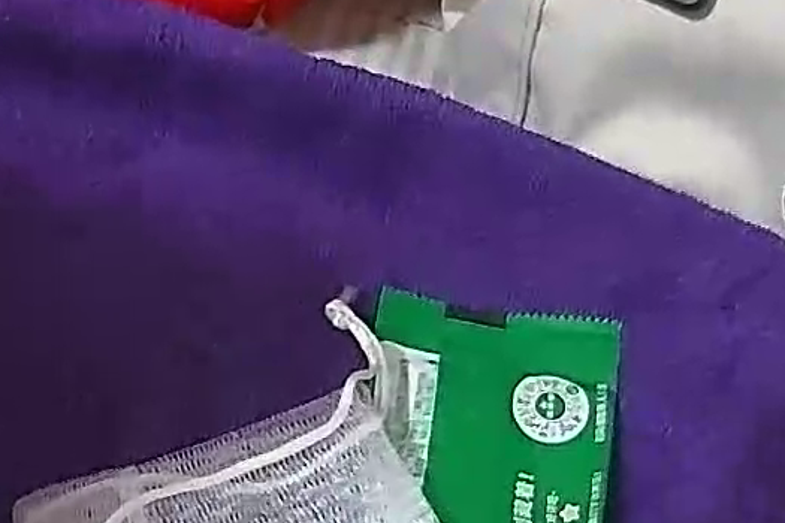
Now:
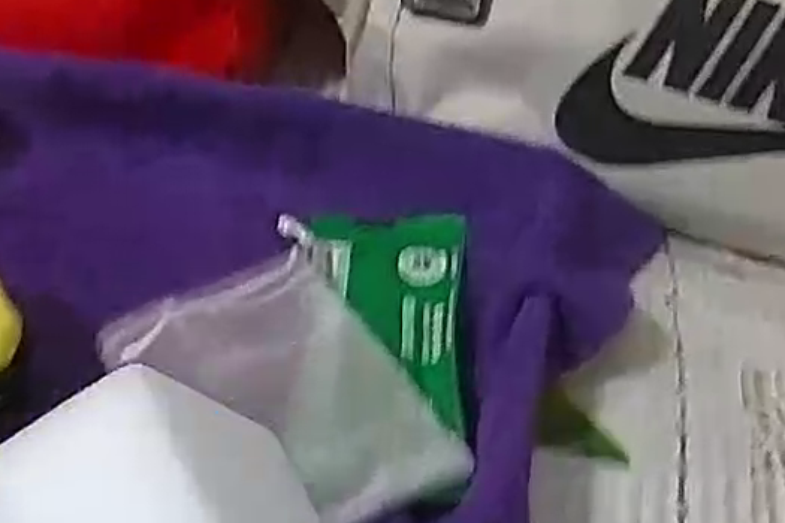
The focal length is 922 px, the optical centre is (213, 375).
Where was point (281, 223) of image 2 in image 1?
[331, 307]
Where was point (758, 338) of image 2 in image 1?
out of view
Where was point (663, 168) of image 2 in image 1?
out of view
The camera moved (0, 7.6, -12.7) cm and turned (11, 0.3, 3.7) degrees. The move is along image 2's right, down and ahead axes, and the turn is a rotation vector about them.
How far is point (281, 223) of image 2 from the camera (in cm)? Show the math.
In image 1: (331, 307)
Lens distortion: small
Without the rotation = (331, 307) rotated by (-11, -0.3, -3.7) degrees = (328, 477)
Shift in y = 477 - 223 = 254 px
Pixels from centre = 477 - 375 = 102 px
Depth = (focal length · move down - pixels from centre · move ahead) / shift = (922 · 7.6 - 102 · (-12.7)) / 254 = (7007.2 - (-1295.4)) / 254 = 8302.6 / 254 = 32.7 cm
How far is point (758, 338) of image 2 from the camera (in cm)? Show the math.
In image 1: out of view, so can't triangulate
Depth by eye ≈ 28.4 cm
